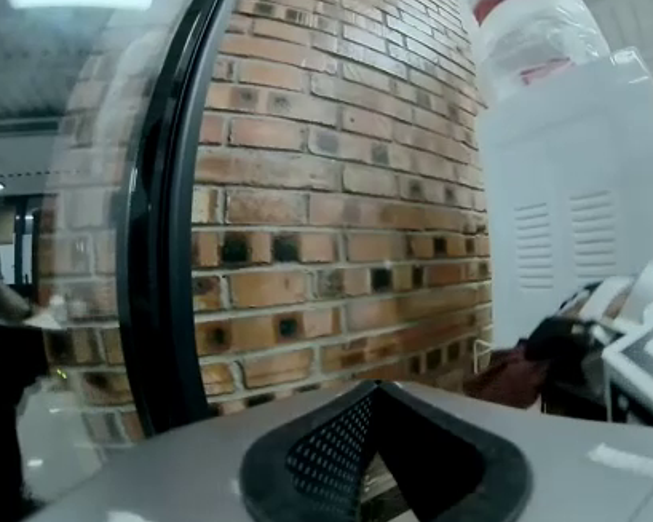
Work out how far the spot at (225, 280) is from the camera's viewpoint. A rough figure will do. ~33 cm
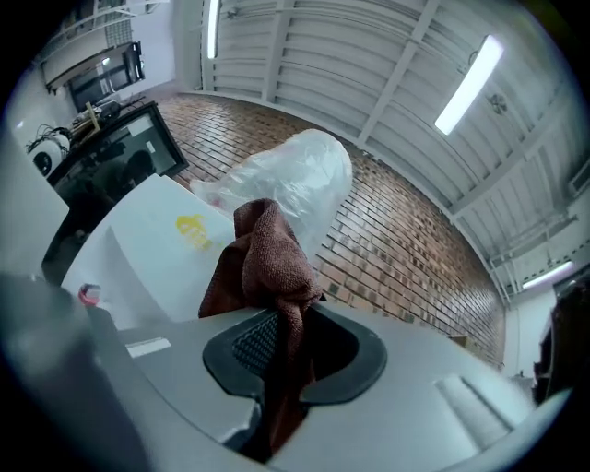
Work out how far the spot at (401, 319) is from the camera's viewpoint. A rough figure will do. ~54 cm
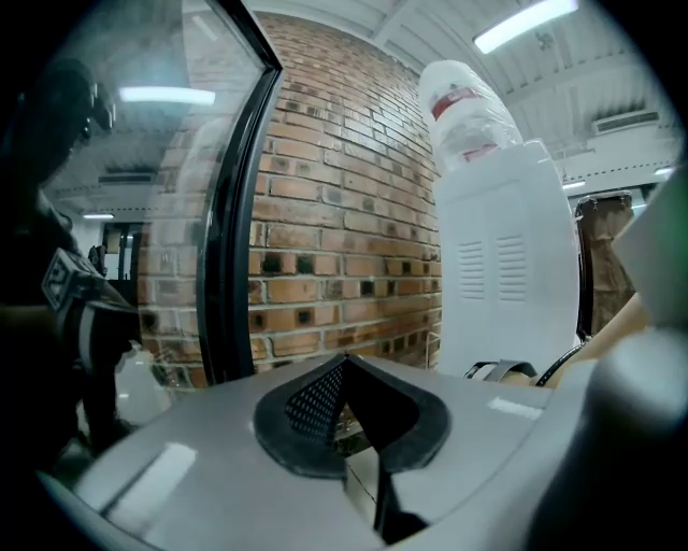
Work out how far the spot at (278, 245) is from the camera's viewpoint. A rough figure will do. ~33 cm
